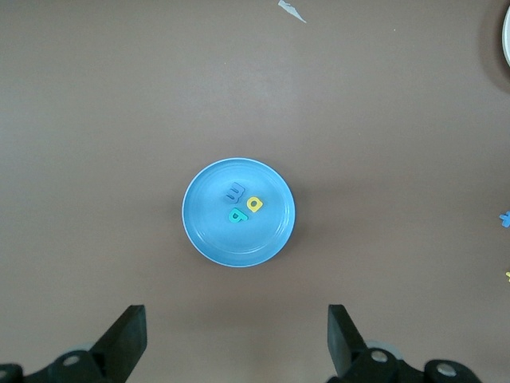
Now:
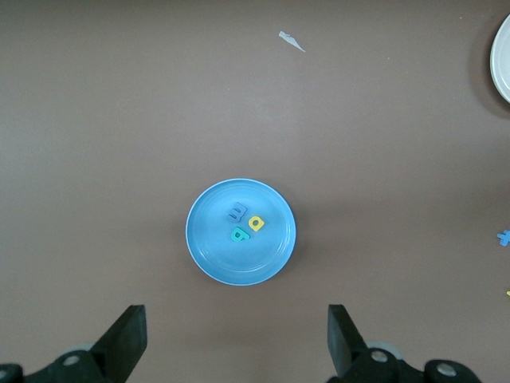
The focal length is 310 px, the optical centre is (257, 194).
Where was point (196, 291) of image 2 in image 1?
[193, 273]
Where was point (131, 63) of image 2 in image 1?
[120, 34]
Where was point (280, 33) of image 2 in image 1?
[280, 2]
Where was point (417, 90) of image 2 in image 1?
[423, 64]
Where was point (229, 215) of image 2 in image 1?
[227, 195]
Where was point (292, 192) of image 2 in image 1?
[292, 172]
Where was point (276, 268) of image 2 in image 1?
[274, 249]
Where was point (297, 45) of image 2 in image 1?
[298, 16]
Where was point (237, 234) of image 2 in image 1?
[235, 216]
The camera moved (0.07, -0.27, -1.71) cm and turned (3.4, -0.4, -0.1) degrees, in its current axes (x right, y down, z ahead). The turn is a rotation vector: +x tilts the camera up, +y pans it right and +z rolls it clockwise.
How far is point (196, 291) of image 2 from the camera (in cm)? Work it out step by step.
Match in image 1: (193, 273)
Lens distortion: small
Corrected for the turn = (193, 273) rotated by (-3.4, 0.4, 0.1) degrees = (194, 293)
Shift in x = 194 − 196 = -2 px, too small to triangulate
Depth by eye ≈ 59.2 cm
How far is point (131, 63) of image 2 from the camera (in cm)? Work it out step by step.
Match in image 1: (120, 34)
Lens distortion: small
Corrected for the turn = (120, 34) rotated by (-3.4, 0.4, 0.1) degrees = (127, 57)
Shift in y = 57 − 63 = -6 px, too small to triangulate
Depth by eye ≈ 54.0 cm
